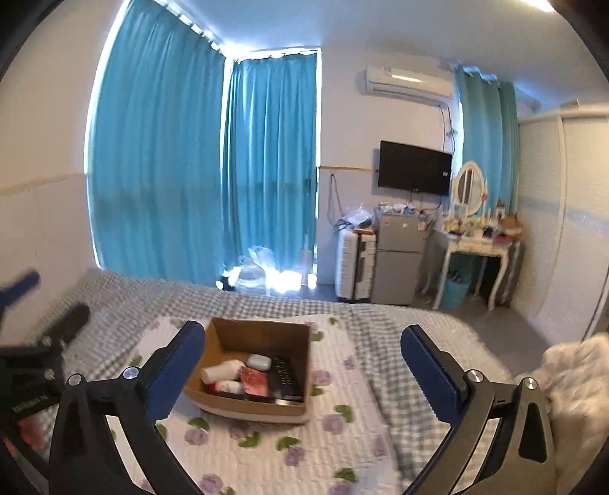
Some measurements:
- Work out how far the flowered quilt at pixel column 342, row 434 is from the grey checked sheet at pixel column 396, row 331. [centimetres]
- 31.2 centimetres
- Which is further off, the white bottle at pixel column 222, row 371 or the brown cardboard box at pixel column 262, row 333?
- the brown cardboard box
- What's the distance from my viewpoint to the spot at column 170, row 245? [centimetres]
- 142.2 centimetres
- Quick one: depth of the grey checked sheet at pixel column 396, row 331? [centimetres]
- 55.3 centimetres
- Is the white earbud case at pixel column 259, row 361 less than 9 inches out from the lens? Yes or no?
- no
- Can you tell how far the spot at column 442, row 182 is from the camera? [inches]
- 72.1 inches
